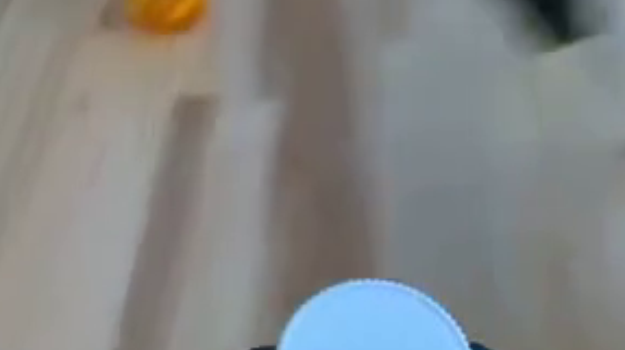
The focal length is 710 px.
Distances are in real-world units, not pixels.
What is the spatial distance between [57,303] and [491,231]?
158mm

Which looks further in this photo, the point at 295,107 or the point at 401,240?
the point at 295,107

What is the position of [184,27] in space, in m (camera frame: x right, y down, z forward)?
(-0.059, -0.067, 0.334)

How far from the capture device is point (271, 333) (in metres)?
0.23

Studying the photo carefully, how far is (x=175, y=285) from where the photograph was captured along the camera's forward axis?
0.794 feet

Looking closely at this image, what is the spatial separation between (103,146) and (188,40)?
7.3cm

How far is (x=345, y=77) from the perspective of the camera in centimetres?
31.8

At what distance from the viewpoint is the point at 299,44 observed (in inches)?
13.02

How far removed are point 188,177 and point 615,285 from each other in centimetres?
16.4

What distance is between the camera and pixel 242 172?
27.8 centimetres

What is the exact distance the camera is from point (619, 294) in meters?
0.25

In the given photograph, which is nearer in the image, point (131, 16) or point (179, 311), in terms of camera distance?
point (179, 311)

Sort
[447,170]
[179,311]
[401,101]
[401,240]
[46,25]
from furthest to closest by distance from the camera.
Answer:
[46,25] → [401,101] → [447,170] → [401,240] → [179,311]

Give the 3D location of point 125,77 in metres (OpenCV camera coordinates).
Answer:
(-0.081, -0.042, 0.311)

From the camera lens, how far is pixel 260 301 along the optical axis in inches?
9.45

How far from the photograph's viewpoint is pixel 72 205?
263 mm

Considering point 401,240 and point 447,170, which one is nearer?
point 401,240

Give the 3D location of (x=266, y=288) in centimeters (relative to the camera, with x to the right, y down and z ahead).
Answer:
(-1.6, 4.0, 24.3)

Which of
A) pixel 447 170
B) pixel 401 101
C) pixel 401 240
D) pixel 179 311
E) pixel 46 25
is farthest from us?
pixel 46 25

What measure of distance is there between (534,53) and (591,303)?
5.34 inches

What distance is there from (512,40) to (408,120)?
0.255 feet

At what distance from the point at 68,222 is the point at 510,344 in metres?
0.16

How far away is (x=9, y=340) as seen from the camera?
0.23 meters
